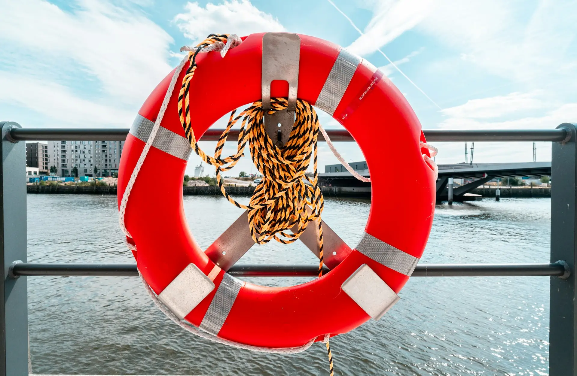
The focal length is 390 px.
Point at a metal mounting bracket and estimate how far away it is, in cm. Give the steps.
Pixel: (281, 71)
Endpoints: (279, 147), (281, 33)
Span in the image = sqrt((281 - 279)^2 + (147 - 33)^2) = 114 px
Actual span: about 26.9 cm
Depth = focal length * actual span / span in the image = 390 * 26.9 / 114 = 92.0 cm
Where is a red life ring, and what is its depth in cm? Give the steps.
Pixel: (356, 266)
Endpoints: (137, 259), (423, 139)
Span in the image = sqrt((423 - 137)^2 + (259 - 139)^2) = 310 px
Actual span: about 74.3 cm
Depth = focal length * actual span / span in the image = 390 * 74.3 / 310 = 93.5 cm
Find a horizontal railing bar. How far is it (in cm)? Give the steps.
Pixel: (232, 136)
Endpoints: (10, 132), (563, 136)
Span in the image = sqrt((563 - 10)^2 + (136 - 132)^2) = 553 px
Actual span: about 142.7 cm
Depth = focal length * actual span / span in the image = 390 * 142.7 / 553 = 100.6 cm
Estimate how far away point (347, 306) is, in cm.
93.4
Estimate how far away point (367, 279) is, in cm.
93.6
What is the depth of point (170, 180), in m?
0.91
